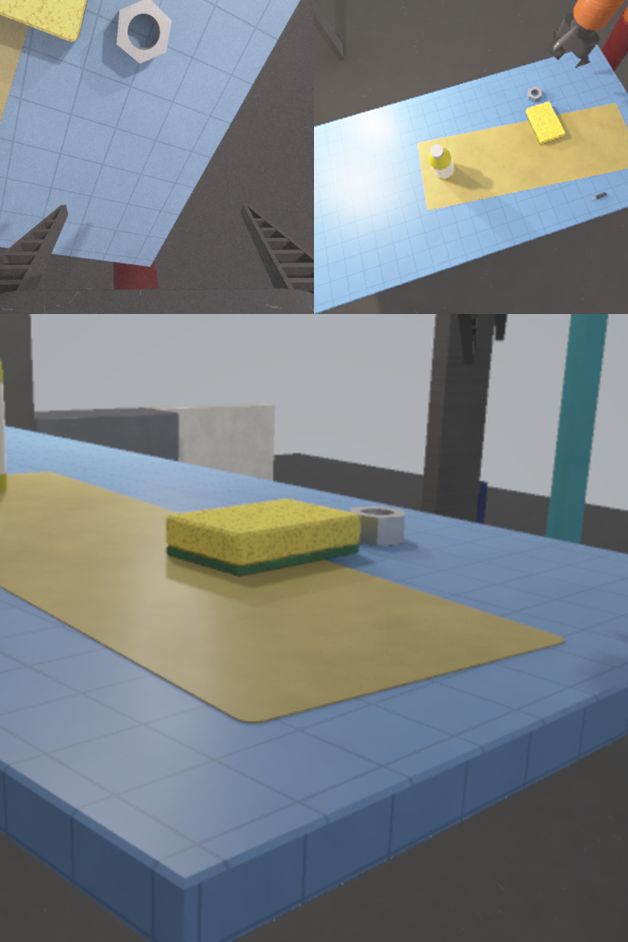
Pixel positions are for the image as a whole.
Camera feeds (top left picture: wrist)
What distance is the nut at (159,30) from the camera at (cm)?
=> 18.6 centimeters.
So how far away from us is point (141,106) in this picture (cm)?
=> 23.2 centimeters.
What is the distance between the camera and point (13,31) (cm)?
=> 18.5 centimeters.
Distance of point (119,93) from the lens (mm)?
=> 222 millimeters.
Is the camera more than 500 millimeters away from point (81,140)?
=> No.
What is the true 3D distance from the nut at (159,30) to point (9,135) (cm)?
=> 16.1 centimeters.
